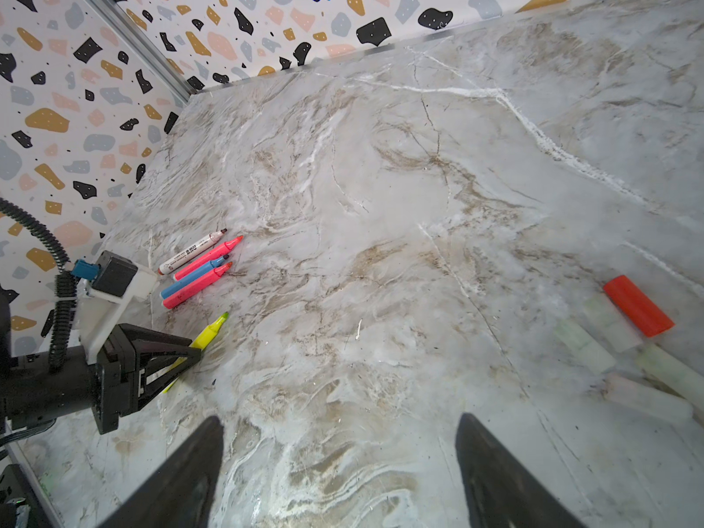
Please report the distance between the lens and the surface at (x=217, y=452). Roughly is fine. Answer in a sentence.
The estimated depth of the surface at (x=217, y=452) from the camera is 9 cm.
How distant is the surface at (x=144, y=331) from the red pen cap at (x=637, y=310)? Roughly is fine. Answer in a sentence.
The estimated distance from the surface at (x=144, y=331) to the red pen cap at (x=637, y=310) is 44 cm.
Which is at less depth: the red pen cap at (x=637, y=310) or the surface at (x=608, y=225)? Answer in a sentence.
Of the red pen cap at (x=637, y=310) and the surface at (x=608, y=225), the one in front from the camera's view is the red pen cap at (x=637, y=310).
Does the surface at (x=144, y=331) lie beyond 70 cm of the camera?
no
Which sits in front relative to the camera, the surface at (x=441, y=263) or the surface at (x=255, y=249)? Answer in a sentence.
Weighing the surface at (x=441, y=263) against the surface at (x=255, y=249) for camera distance, the nearer is the surface at (x=441, y=263).
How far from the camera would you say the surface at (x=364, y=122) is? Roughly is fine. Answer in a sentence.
The camera's distance to the surface at (x=364, y=122) comes out to 41 cm.
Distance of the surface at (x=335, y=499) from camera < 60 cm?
yes
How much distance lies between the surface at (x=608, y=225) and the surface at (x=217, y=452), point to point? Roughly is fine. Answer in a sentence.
The segment joining the surface at (x=608, y=225) and the surface at (x=217, y=452) has a length of 30 cm.
